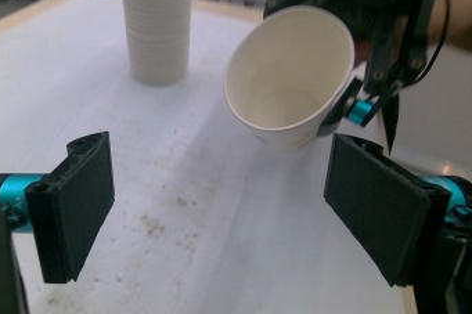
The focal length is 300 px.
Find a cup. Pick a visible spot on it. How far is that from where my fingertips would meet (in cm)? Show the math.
Where the fingertips would meet: at (218, 167), depth ≈ 11.4 cm
Cup: at (157, 0), depth ≈ 28.7 cm
Forward = object depth - fingertip depth = 28.7 - 11.4 = 17.3 cm
Right of the fingertips ≈ -4.4 cm
Down from the fingertips ≈ -14.9 cm
Total distance = √(forward² + right² + down²) = √(17.3² + (-4.4)² + (-14.9)²) = 23.3 cm
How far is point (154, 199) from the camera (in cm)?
24.0
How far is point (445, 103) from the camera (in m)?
1.068
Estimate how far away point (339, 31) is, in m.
0.187
